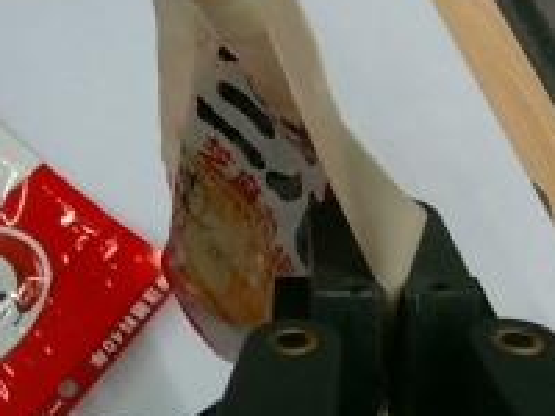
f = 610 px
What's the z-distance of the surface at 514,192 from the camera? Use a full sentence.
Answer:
From the lens, the surface at 514,192 is about 43.2 cm away.
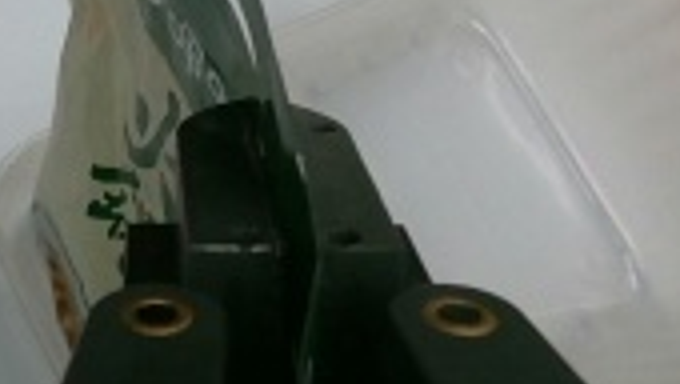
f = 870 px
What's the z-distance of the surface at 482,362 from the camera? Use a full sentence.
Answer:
From the lens, the surface at 482,362 is about 6.8 cm away.
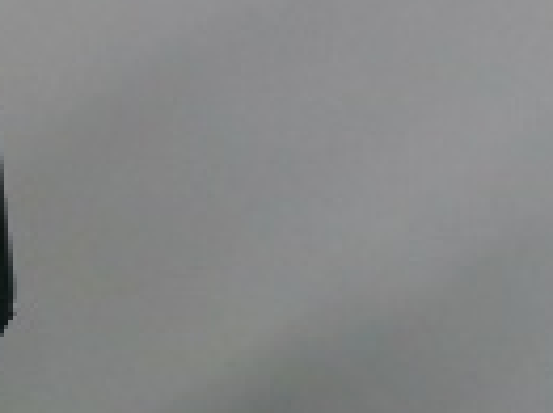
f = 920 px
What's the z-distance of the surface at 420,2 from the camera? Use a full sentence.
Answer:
From the lens, the surface at 420,2 is about 17.9 cm away.
